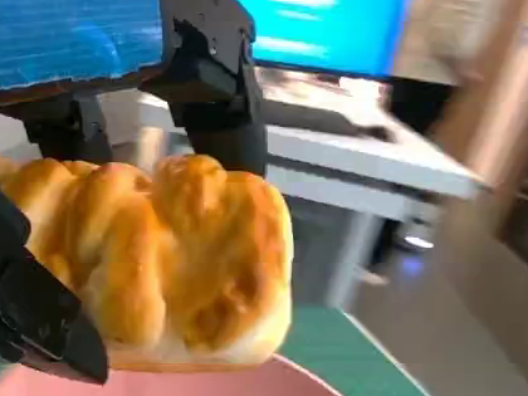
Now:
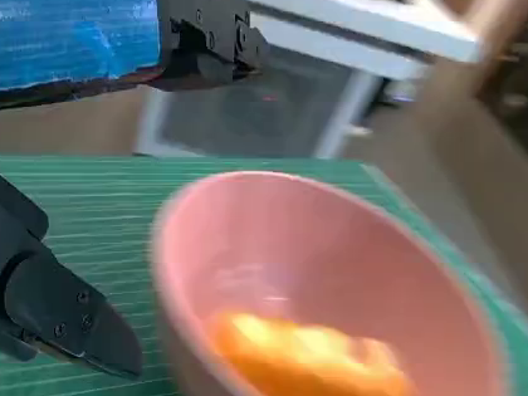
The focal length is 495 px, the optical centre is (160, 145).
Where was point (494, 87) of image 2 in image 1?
[516, 228]
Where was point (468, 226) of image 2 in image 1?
[519, 390]
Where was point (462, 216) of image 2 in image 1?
[509, 377]
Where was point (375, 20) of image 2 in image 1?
[359, 159]
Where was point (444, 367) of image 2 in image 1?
out of view
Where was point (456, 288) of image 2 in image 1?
out of view
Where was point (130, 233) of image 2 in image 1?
out of view
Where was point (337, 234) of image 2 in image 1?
out of view
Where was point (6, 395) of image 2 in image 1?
out of view
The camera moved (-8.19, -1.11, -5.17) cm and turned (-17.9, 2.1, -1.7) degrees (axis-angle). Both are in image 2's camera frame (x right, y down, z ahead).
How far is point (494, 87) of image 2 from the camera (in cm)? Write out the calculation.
Same point in image 1: (516, 228)
Lens distortion: small
With the camera's turn undone = (516, 228) rotated by (17.9, -2.1, 1.7) degrees = (487, 82)
Shift in x = 487 − 494 = -7 px, too small to triangulate
Depth by eye ≈ 296.1 cm
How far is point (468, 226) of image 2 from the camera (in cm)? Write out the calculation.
Same point in image 1: (519, 390)
Lens distortion: small
With the camera's turn undone = (519, 390) rotated by (17.9, -2.1, 1.7) degrees = (455, 224)
Shift in x = 455 − 468 = -13 px
Pixels from centre = 455 − 160 = 295 px
Depth = (focal length × move right − pixels from centre × move ahead) ÷ shift = (495 × (-8.19) − 295 × (-5.17)) ÷ (-13) = (-4054.05 − (-1525.15)) ÷ (-13) = -2528.9 ÷ (-13) = 194.5 cm
